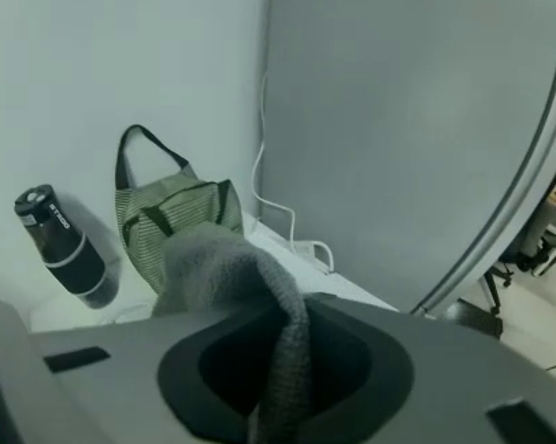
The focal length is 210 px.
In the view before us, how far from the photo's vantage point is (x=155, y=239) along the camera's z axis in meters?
0.294

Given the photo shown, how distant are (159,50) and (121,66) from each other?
0.080m

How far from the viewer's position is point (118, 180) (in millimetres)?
354

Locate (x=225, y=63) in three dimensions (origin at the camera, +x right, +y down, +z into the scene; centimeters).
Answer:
(-13.0, -36.4, 39.4)

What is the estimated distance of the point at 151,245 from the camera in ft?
0.969

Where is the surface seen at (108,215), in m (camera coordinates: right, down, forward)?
(-0.356, -0.003, 0.374)

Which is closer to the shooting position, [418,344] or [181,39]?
[418,344]

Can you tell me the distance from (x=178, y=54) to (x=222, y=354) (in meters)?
0.486

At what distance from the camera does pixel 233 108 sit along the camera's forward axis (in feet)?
1.575

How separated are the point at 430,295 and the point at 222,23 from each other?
0.764m

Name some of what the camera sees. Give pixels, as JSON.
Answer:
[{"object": "cloth", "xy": [221, 269]}]

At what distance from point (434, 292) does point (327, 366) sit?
443 millimetres

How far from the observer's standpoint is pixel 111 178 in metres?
0.349

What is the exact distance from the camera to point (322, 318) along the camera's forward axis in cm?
8.5

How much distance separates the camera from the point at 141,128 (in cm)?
34.5

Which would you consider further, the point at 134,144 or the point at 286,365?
the point at 134,144

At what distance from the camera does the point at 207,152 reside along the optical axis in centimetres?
49.4
